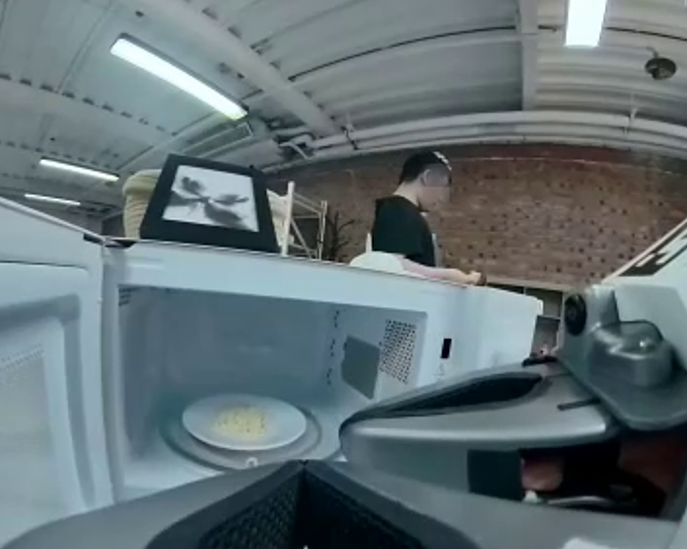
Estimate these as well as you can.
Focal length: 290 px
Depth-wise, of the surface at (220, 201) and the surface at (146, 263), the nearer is the surface at (146, 263).
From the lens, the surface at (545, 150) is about 2.3 meters away.
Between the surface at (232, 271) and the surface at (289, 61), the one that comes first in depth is the surface at (232, 271).
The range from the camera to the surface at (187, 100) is 2.6 meters.
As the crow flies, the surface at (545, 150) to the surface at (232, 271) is 3.0 meters.
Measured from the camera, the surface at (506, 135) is 2.3 meters away.
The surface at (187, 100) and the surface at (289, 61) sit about 1.2 meters from each other.
